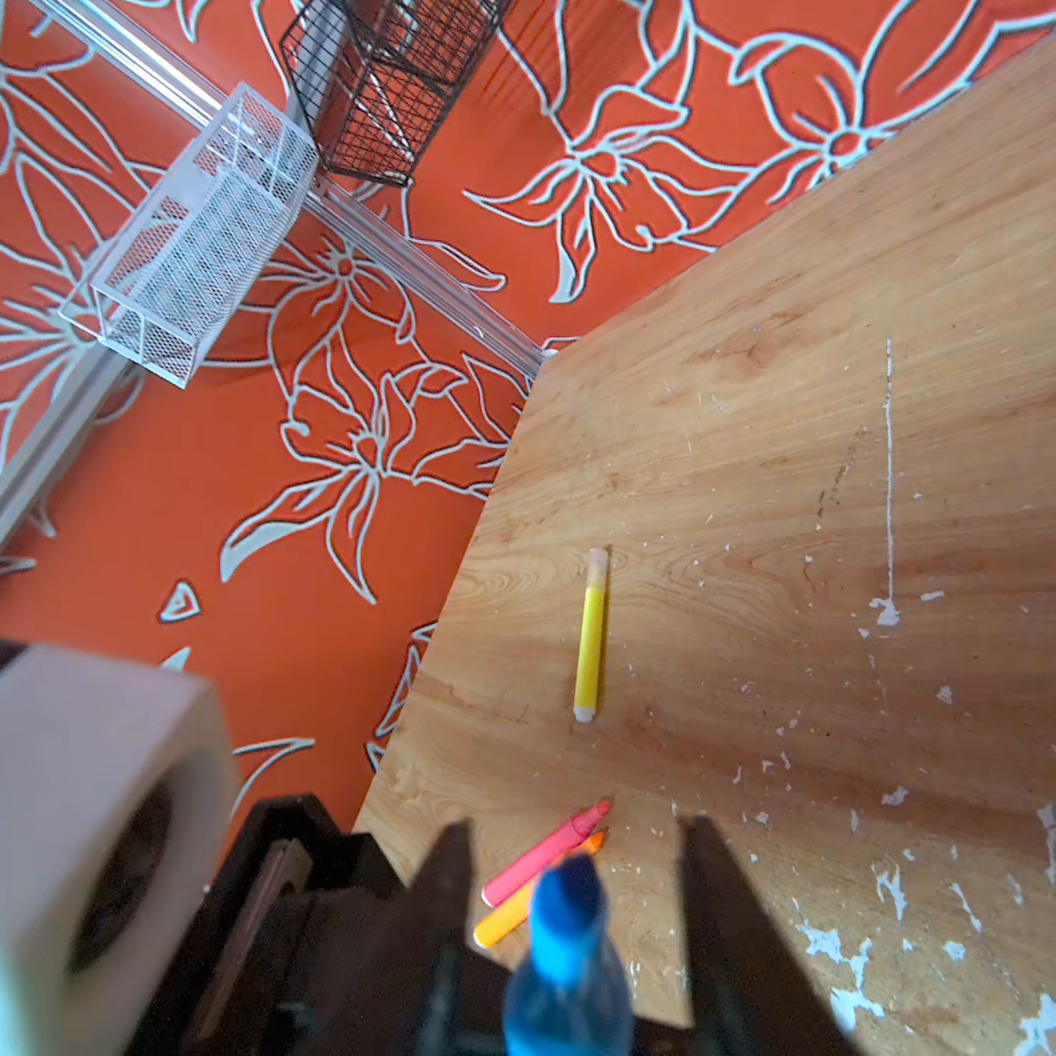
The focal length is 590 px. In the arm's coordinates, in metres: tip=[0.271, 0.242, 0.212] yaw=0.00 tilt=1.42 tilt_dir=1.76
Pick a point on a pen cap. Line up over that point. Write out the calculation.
Pen cap: pixel (571, 907)
Spot straight below the gripper: (571, 849)
Error right in the picture ≈ 0.008 m
Error up in the picture ≈ -0.011 m
Picture right, in the arm's axes = (cos(yaw), sin(yaw)) = (cos(0.00), sin(0.00)) = (1.000, 0.000)
Picture up, in the arm's axes = (-sin(yaw), cos(yaw)) = (0.000, 1.000)
Move = error right · picture right + error up · picture up = 0.008 · (1.000, 0.000) + (-0.011) · (0.000, 1.000) = (0.008, -0.011) m
New position = tip + move = (0.271, 0.242) + (0.008, -0.011) = (0.279, 0.231) m
Distance to move = √(0.008² + (-0.011)²) = 0.014 m
Lined up before moving (within 0.02 m)? 0.014 < 0.02, so yes
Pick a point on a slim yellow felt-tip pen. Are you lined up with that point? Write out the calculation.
Slim yellow felt-tip pen: pixel (600, 555)
Spot straight below the gripper: (571, 849)
Error right in the picture ≈ -0.175 m (measured in the arm's xy plane; from this camera angle, the point appears right of the landing spot)
Error up in the picture ≈ 0.312 m
Picture right, in the arm's axes = (cos(yaw), sin(yaw)) = (cos(0.00), sin(0.00)) = (1.000, 0.000)
Picture up, in the arm's axes = (-sin(yaw), cos(yaw)) = (0.000, 1.000)
Move = error right · picture right + error up · picture up = -0.175 · (1.000, 0.000) + 0.312 · (0.000, 1.000) = (-0.175, 0.312) m
New position = tip + move = (0.271, 0.242) + (-0.175, 0.312) = (0.096, 0.554) m
Distance to move = √((-0.175)² + 0.312²) = 0.358 m
Lined up (within 0.02 m)? 0.358 ≥ 0.02, so no
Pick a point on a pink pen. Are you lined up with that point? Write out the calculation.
Pink pen: pixel (583, 823)
Spot straight below the gripper: (571, 849)
Error right in the picture ≈ -0.205 m (measured in the arm's xy plane; from this camera angle, the point appears right of the landing spot)
Error up in the picture ≈ 0.120 m
Picture right, in the arm's axes = (cos(yaw), sin(yaw)) = (cos(0.00), sin(0.00)) = (1.000, 0.000)
Picture up, in the arm's axes = (-sin(yaw), cos(yaw)) = (0.000, 1.000)
Move = error right · picture right + error up · picture up = -0.205 · (1.000, 0.000) + 0.120 · (0.000, 1.000) = (-0.205, 0.120) m
New position = tip + move = (0.271, 0.242) + (-0.205, 0.120) = (0.066, 0.362) m
Distance to move = √((-0.205)² + 0.120²) = 0.238 m
Lined up (within 0.02 m)? 0.238 ≥ 0.02, so no
